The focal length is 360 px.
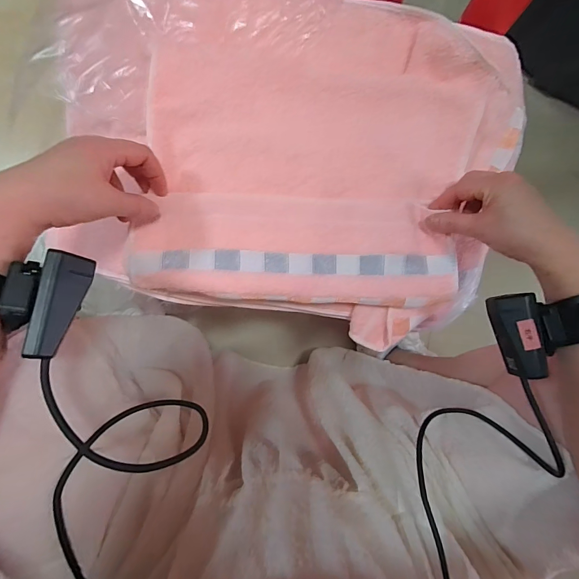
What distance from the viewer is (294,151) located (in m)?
0.37

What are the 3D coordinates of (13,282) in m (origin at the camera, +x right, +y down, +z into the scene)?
(-0.167, -0.004, 0.218)

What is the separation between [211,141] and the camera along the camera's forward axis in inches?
13.87

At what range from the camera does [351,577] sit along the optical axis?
262 mm

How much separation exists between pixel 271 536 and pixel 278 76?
1.354ft

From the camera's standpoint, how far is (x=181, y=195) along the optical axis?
355 mm

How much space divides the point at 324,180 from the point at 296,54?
0.13m

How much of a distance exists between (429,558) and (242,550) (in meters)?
0.16

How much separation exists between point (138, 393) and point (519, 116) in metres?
0.52

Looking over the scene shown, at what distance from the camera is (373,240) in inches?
14.78

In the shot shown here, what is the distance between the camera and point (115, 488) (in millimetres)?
287

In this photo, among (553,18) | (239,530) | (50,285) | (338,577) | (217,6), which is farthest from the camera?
(553,18)

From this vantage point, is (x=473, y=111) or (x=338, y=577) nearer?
(x=338, y=577)

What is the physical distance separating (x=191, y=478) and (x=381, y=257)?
0.916 feet

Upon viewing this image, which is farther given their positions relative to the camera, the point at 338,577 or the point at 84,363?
the point at 84,363

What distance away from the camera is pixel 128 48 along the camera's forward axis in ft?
1.13

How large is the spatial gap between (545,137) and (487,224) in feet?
2.78

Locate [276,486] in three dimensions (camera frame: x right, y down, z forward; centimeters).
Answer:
(-1.2, 18.2, 33.3)

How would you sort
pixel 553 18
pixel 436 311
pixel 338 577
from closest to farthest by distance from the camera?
pixel 338 577
pixel 436 311
pixel 553 18

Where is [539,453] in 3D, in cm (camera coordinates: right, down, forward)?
(22.5, 14.8, 32.4)

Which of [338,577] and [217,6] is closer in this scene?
[338,577]

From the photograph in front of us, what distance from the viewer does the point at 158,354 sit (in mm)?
472

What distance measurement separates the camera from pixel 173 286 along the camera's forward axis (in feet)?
1.15
